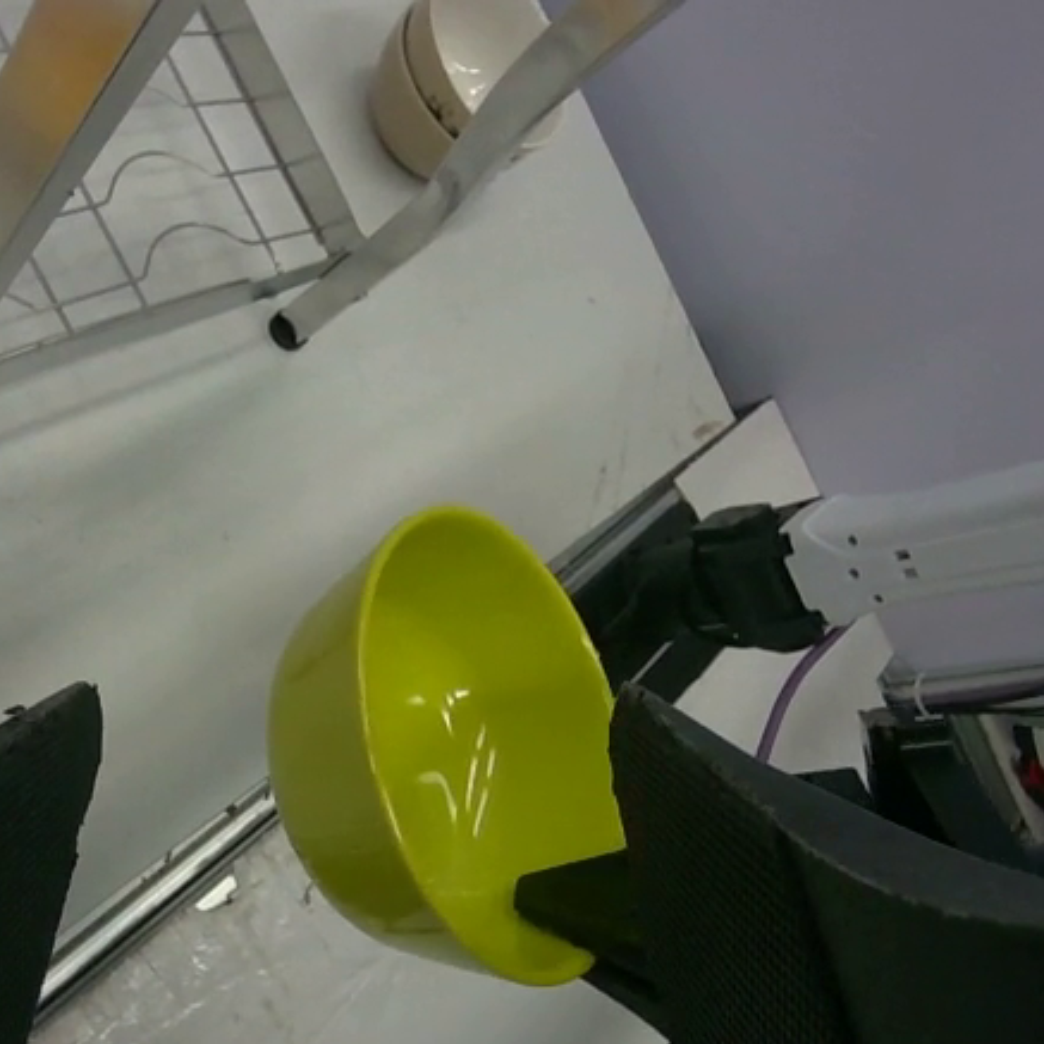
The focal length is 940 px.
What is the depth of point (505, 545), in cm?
25.3
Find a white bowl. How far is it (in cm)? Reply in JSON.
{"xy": [462, 41], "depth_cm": 58.7}
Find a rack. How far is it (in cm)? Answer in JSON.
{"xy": [132, 204], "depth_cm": 43.6}
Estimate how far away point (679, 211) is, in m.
0.815
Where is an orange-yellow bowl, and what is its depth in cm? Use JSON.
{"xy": [440, 705], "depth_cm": 28.0}
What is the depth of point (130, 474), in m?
0.452
